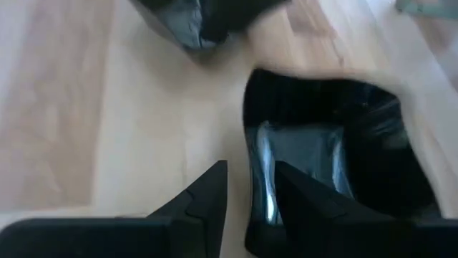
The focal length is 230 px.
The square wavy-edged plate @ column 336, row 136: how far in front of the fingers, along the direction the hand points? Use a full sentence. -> Moving straight along its axis, the tool tip reaches the level of the square wavy-edged plate @ column 336, row 136 after 1.3 inches.
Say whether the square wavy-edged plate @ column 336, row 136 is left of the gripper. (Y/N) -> N
